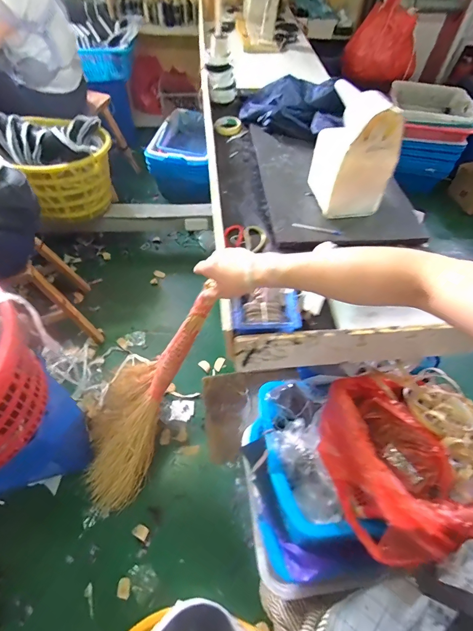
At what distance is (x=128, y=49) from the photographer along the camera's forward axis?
6.745ft

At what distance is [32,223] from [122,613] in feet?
4.212

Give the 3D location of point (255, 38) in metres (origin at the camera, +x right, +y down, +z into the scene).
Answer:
(0.100, -1.471, 1.704)

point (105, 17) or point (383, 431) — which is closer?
point (383, 431)

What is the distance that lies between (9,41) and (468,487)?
2405 mm

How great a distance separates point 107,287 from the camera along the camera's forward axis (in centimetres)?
182.4

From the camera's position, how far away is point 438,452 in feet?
2.145

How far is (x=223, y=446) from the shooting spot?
1.260 meters

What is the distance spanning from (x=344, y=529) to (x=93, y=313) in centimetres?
146.4

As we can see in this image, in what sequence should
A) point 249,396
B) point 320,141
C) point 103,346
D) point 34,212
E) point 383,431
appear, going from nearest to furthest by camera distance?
point 383,431
point 320,141
point 34,212
point 249,396
point 103,346

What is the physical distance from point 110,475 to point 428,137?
267.0 centimetres

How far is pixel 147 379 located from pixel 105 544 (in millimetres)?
577

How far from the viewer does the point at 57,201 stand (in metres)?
1.541

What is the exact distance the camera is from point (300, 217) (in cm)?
85.7

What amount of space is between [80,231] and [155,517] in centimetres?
162.9

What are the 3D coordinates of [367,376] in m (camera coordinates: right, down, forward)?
(0.319, 0.149, 0.780)

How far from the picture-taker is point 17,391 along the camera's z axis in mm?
707

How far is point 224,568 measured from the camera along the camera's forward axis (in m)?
1.116

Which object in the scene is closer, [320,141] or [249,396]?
[320,141]

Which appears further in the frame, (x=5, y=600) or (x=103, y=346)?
(x=103, y=346)

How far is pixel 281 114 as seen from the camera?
3.534 ft

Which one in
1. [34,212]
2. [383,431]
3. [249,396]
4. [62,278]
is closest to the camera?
[383,431]

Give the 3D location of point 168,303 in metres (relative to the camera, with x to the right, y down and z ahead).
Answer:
(-0.358, -0.063, 1.679)
